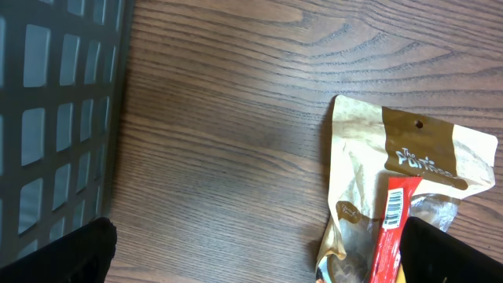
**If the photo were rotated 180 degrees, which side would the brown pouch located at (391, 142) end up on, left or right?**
left

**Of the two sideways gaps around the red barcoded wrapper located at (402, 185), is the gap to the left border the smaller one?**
no

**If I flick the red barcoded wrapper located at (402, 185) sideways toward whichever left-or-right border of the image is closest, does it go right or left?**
right

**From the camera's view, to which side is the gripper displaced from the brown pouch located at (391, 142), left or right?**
left

